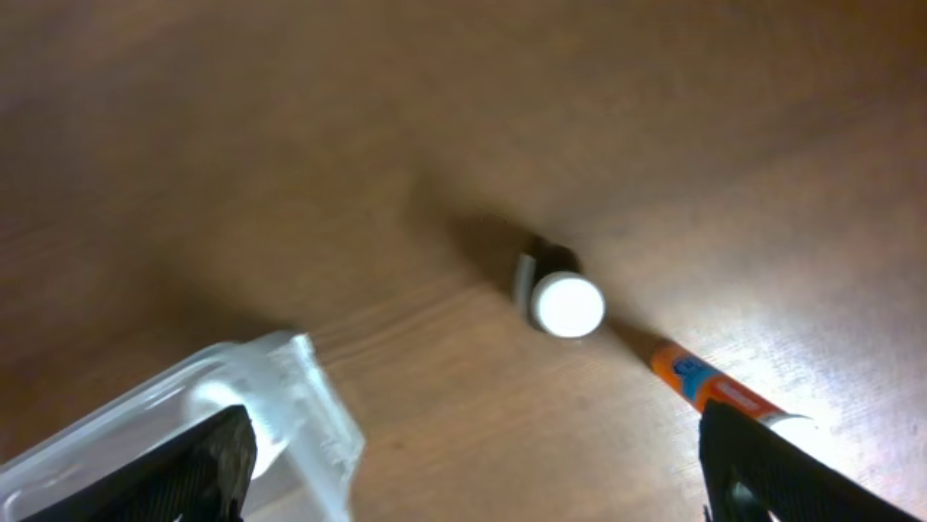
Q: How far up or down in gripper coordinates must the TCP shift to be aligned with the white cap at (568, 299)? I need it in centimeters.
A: down 4
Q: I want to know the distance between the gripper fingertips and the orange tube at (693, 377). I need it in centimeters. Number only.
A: 24
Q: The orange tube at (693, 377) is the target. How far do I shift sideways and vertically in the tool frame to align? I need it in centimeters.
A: right 14, down 11
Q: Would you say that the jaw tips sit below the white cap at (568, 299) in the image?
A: yes
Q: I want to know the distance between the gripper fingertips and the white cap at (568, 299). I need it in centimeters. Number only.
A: 14
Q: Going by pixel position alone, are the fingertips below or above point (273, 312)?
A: below
